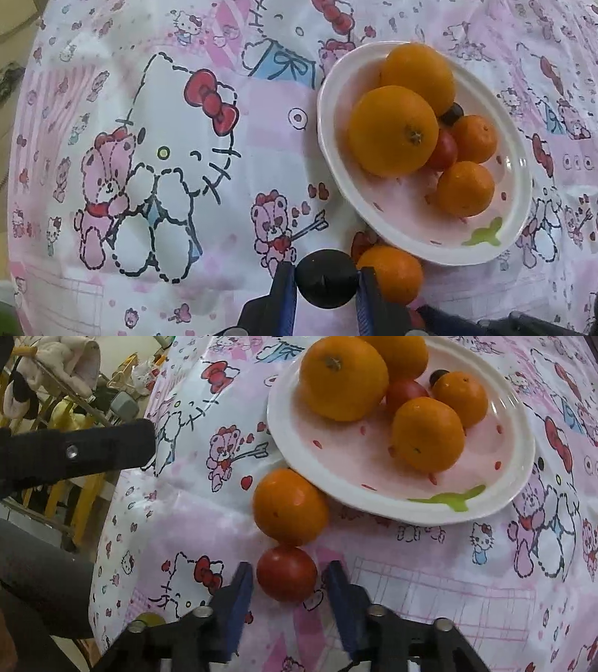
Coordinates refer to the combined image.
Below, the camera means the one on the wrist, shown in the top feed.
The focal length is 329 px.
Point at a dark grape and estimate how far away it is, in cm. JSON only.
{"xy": [327, 279], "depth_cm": 10.9}
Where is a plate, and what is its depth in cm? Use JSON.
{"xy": [429, 245], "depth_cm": 20.9}
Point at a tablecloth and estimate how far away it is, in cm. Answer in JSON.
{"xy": [163, 11], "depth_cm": 19.3}
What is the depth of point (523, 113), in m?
0.298
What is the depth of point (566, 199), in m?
0.297
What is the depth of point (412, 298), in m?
0.189
